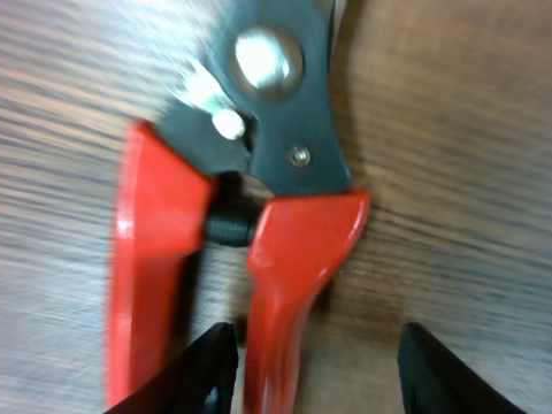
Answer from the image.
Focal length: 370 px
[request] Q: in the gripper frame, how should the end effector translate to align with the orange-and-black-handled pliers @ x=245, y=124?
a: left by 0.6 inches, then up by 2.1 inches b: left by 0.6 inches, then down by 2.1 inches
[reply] a
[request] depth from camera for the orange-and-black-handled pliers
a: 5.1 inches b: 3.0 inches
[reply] b
